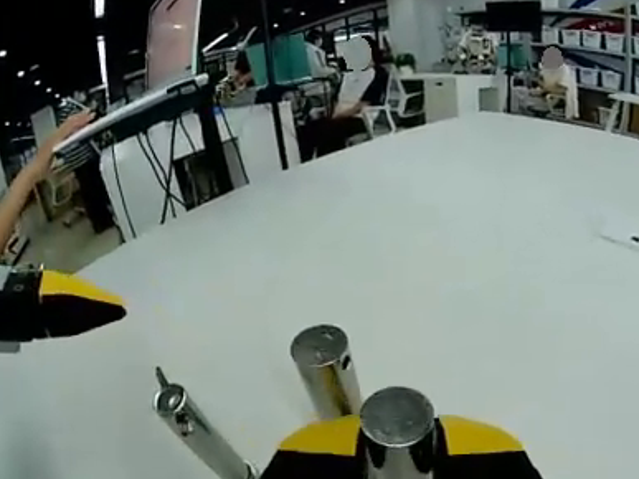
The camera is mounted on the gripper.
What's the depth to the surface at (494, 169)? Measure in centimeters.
41.9 cm.
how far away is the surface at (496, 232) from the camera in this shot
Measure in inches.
10.9 in.
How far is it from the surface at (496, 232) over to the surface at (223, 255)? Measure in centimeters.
25.1 cm.
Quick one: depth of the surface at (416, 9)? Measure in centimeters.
479.3 cm.
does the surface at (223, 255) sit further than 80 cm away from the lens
No.
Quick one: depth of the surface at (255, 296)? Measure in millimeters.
255 mm.
